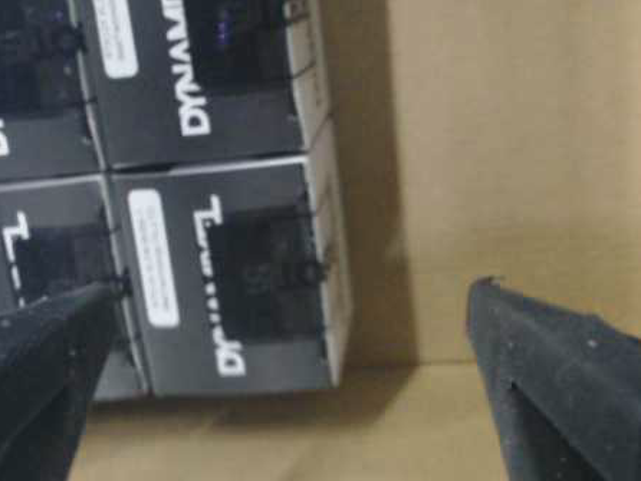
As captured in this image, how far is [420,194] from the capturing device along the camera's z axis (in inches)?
10.57

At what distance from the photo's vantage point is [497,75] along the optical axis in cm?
25.7

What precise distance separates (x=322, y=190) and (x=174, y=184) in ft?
0.13

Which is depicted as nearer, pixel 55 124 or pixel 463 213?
pixel 55 124

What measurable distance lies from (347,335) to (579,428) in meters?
0.15

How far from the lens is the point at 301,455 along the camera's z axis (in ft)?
0.80

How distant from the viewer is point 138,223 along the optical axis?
0.744 feet

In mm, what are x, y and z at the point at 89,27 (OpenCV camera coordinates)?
(-54, -49, 217)

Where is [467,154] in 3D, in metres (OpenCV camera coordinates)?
(0.041, -0.024, 0.264)

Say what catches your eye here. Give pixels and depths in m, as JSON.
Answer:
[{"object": "black box", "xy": [234, 276], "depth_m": 0.227}, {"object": "bare floor", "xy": [529, 145], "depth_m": 0.261}]

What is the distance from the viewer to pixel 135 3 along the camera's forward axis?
215 millimetres

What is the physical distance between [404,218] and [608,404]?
0.559ft

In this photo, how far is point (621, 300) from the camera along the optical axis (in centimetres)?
27.0

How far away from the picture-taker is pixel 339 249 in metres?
0.26

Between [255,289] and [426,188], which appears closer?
[255,289]

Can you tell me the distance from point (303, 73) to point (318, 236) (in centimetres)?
3.9

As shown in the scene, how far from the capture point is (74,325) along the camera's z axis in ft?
0.43

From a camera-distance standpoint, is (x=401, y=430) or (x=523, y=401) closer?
(x=523, y=401)
